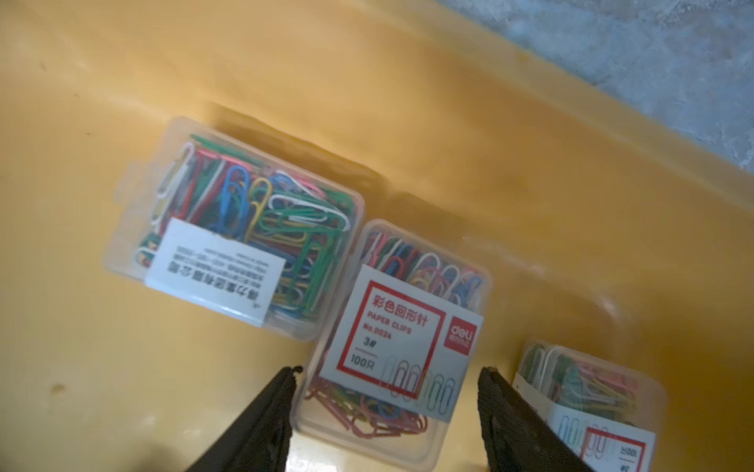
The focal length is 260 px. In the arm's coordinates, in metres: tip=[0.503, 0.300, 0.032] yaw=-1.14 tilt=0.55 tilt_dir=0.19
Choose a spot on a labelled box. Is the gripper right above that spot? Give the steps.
Labelled box: pixel (392, 340)
Where the gripper would land: (384, 384)
Error right in the image ≈ 0.001 m
Error up in the image ≈ 0.017 m
Image right, in the arm's axes = (cos(yaw), sin(yaw)) = (cos(-1.14), sin(-1.14)) = (0.418, -0.909)
Image up, in the arm's axes = (-sin(yaw), cos(yaw)) = (0.909, 0.418)
Move = error right · image right + error up · image up = 0.001 · (0.418, -0.909) + 0.017 · (0.909, 0.418) = (0.016, 0.006) m
Goal = tip + move = (0.503, 0.300) + (0.016, 0.006) = (0.519, 0.306) m
Length of the move = √(0.016² + 0.006²) = 0.017 m
Lined up (within 0.02 m)? 0.017 < 0.02, so yes
